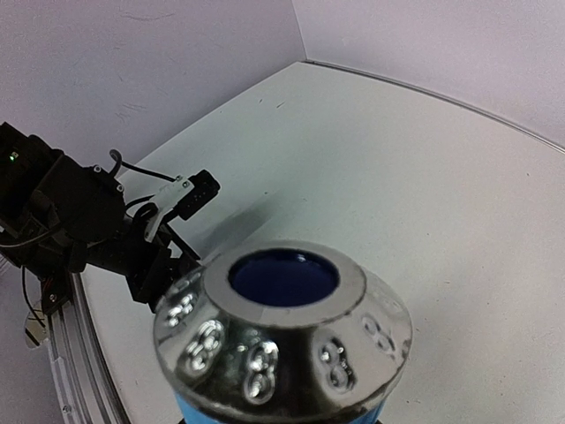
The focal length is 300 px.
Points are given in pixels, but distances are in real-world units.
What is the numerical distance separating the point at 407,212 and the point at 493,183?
14.2 cm

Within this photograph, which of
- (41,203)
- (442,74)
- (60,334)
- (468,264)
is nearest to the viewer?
(41,203)

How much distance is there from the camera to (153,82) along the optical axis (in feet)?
1.945

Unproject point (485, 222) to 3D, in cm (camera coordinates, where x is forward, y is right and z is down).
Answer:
(31.6, 25.8, 1.2)

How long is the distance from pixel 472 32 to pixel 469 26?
0.012 meters

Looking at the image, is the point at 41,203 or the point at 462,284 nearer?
the point at 41,203

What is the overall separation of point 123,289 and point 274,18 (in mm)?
712

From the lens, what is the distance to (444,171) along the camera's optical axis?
385 mm

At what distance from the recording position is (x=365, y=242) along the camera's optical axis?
1.154 feet

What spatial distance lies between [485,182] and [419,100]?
0.776ft

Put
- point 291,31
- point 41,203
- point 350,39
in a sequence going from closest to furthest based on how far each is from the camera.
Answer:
point 41,203 < point 350,39 < point 291,31

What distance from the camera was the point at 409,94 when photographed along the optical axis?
0.535 metres

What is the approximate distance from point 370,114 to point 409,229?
0.869 ft

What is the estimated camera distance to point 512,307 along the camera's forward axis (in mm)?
242

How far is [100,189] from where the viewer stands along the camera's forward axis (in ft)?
0.663

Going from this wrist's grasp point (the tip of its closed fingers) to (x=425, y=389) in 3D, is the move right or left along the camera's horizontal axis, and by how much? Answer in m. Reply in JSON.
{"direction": "right", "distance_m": 0.135}

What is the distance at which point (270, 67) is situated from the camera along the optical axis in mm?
752

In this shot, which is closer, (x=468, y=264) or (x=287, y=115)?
(x=468, y=264)

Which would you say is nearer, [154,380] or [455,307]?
[455,307]

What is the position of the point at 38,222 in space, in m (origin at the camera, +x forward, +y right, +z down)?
(0.192, -0.189, 0.008)

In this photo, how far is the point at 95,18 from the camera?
17.53 inches

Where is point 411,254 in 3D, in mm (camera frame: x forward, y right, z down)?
(322, 154, 48)

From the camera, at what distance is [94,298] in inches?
16.16

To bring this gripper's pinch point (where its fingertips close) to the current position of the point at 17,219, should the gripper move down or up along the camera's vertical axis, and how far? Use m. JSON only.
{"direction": "up", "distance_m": 0.045}

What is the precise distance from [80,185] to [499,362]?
39.3cm

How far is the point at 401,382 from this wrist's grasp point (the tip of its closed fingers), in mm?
213

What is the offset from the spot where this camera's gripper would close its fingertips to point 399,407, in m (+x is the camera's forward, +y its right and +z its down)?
(0.129, 0.110, 0.126)
